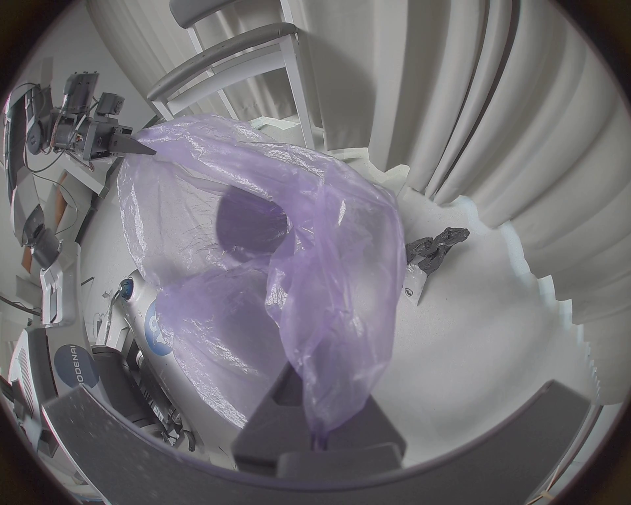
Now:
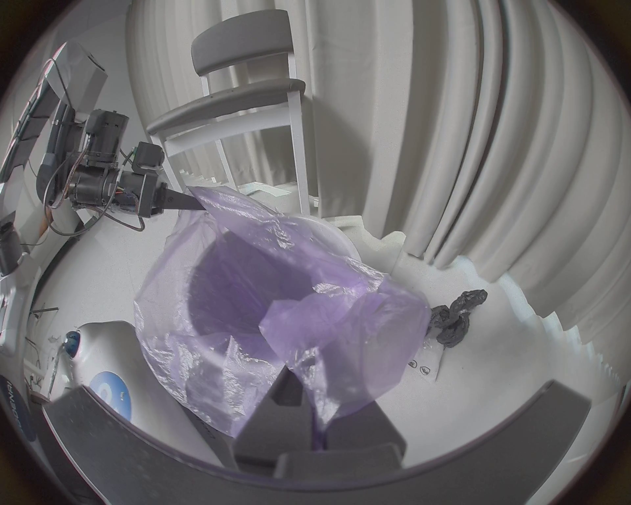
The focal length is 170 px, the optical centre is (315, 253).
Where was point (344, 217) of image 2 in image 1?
[351, 149]
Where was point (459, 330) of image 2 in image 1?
[435, 259]
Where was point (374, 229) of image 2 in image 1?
[378, 161]
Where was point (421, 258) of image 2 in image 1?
[422, 193]
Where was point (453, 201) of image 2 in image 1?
[453, 139]
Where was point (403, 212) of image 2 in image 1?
[408, 147]
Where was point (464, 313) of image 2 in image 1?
[441, 245]
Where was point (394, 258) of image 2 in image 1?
[397, 190]
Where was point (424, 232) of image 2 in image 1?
[425, 167]
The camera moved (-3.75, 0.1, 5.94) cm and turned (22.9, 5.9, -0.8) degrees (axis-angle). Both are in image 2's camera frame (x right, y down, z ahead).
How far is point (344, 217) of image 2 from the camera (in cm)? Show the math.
Match in image 1: (351, 149)
Lens distortion: too large to triangulate
Estimated depth ~ 62.9 cm
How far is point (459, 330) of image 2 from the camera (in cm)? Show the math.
Match in image 1: (435, 259)
Lens distortion: too large to triangulate
Estimated depth ~ 20.3 cm
